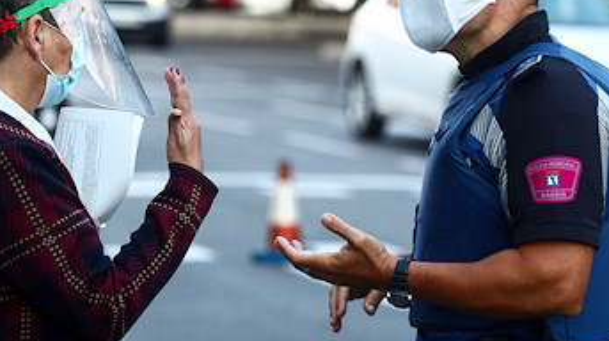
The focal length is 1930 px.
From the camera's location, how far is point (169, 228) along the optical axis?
320 centimetres

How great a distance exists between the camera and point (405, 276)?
130 inches

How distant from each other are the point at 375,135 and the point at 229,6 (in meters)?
24.4

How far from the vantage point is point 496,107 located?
3.35m

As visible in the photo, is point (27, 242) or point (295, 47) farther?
point (295, 47)

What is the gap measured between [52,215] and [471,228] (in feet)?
2.49

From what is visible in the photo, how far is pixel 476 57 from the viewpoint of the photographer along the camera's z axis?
3.52 meters

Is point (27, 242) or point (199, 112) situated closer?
point (27, 242)

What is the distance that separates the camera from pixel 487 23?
350cm

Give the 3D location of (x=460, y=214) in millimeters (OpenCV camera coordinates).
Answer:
(273, 76, 3363)

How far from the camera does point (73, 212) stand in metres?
3.07

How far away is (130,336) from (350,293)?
4902mm

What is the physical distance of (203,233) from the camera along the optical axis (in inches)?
458

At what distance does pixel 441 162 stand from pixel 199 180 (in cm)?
44

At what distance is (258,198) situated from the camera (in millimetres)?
13211

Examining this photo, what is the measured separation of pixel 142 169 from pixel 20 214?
36.6 ft

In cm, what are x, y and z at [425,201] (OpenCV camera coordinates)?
(22, 6, 345)

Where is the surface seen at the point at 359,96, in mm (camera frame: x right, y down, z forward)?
(502, -672, 17586)

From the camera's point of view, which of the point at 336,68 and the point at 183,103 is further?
the point at 336,68

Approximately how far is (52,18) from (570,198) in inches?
36.0

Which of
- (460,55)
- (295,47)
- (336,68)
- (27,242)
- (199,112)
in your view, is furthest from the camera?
(295,47)

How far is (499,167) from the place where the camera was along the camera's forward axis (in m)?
3.32

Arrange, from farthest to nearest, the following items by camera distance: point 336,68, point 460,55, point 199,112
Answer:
point 336,68
point 199,112
point 460,55
